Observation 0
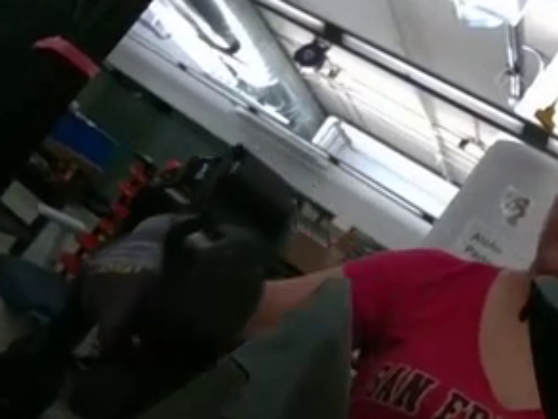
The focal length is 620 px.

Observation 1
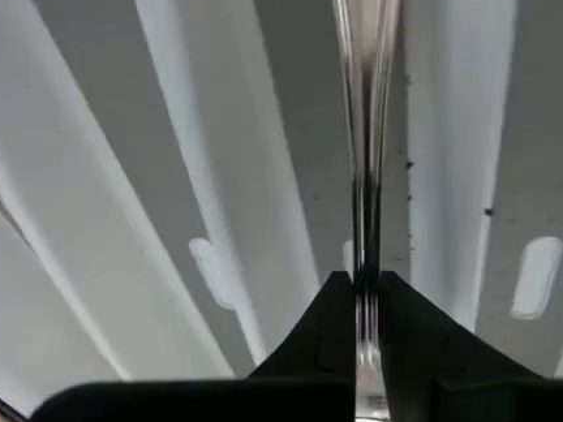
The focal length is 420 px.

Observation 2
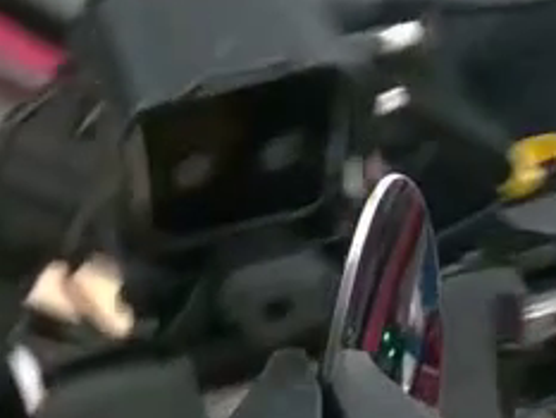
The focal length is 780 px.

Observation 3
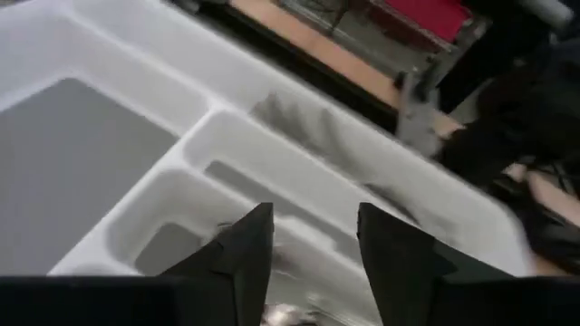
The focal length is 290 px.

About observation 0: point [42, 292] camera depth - 3.00 metres.
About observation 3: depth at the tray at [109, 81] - 0.20 metres.
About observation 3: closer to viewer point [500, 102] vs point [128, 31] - Point [128, 31].
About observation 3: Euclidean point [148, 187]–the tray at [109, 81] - 0.12 metres.
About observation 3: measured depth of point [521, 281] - 0.04 metres.
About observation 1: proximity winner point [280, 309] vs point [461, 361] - Point [461, 361].
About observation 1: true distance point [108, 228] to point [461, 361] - 0.13 metres.
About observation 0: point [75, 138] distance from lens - 3.35 metres.
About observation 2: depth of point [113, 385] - 0.14 metres.
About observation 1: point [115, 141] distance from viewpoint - 0.14 metres.
